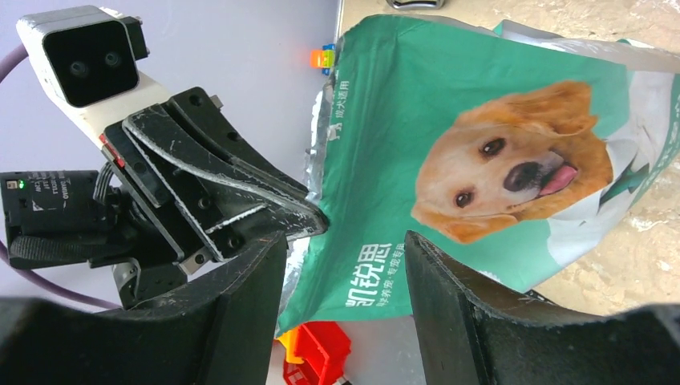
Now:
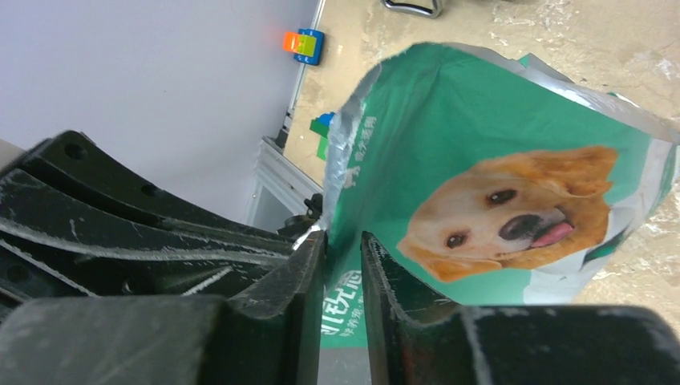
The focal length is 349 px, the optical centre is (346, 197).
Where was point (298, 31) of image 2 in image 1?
[322, 48]
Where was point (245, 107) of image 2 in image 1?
[285, 125]
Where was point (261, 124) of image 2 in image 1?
[301, 138]
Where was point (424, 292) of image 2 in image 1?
on the gripper
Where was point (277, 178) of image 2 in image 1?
hidden
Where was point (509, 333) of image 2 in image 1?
on the gripper
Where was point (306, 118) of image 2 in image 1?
hidden
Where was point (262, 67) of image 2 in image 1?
[294, 86]
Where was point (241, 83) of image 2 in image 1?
[278, 103]
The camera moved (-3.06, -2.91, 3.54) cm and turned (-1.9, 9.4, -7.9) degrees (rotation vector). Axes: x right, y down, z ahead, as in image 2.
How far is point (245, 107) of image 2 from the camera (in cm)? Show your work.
Match in image 1: (285, 125)
Lens distortion: small
Without the rotation = (285, 125) rotated by (1.9, -9.4, 7.9) degrees = (235, 97)
Disparity in x = 235 − 245 = -10 px
Pixels from centre = 235 − 346 = -111 px
Depth = (focal length × move right − pixels from centre × move ahead) ÷ disparity = (349 × (-3.06) − (-111) × 3.54) ÷ (-10) = (-1067.94 − (-392.94)) ÷ (-10) = -675 ÷ (-10) = 67.5 cm
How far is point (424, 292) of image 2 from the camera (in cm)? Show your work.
Match in image 1: it moves with the camera, so can't triangulate
Depth by eye ≈ 8.3 cm
